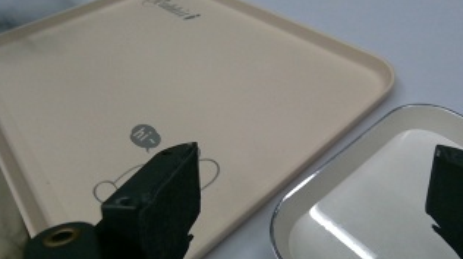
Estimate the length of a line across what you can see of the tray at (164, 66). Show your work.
Real span ≈ 27.4 cm
Edge pixels: (10, 188), (342, 43)
Apparent span = √((342 - 10)² + (188 - 43)²) = 362 px
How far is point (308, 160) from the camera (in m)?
0.20
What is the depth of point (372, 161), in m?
0.21
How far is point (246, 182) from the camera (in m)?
0.20
